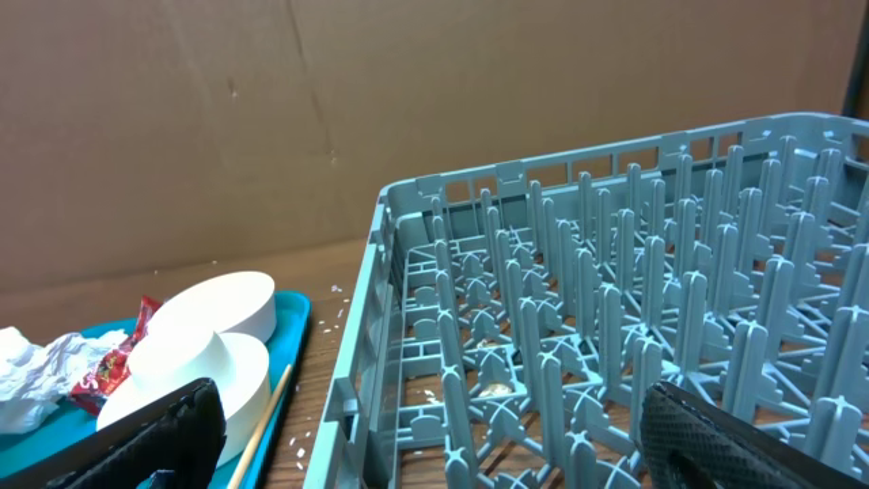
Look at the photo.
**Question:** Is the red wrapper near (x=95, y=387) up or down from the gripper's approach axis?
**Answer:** down

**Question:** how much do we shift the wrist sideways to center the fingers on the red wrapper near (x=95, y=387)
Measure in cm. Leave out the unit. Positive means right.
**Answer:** -29.5

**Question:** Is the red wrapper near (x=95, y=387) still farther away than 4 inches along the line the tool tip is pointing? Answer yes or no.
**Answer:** Yes.

